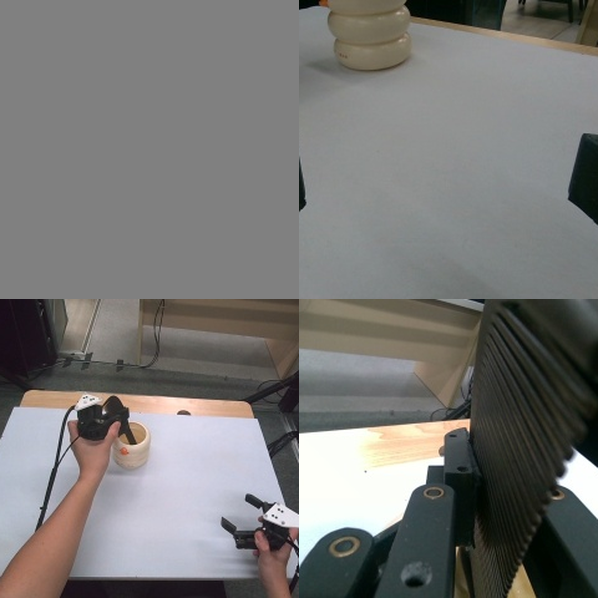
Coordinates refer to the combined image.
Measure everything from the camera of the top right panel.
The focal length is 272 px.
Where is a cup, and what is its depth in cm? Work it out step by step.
Position in the image: (371, 37)
Edges: (334, 35), (409, 35)
Apparent size = 409 - 334 = 75 px
Actual size: about 9.1 cm
Depth = focal length * actual size / apparent size = 272 * 9.1 / 75 = 33.0 cm
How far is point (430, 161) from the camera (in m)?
0.20
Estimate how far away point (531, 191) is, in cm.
17.6
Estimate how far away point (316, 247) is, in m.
0.15
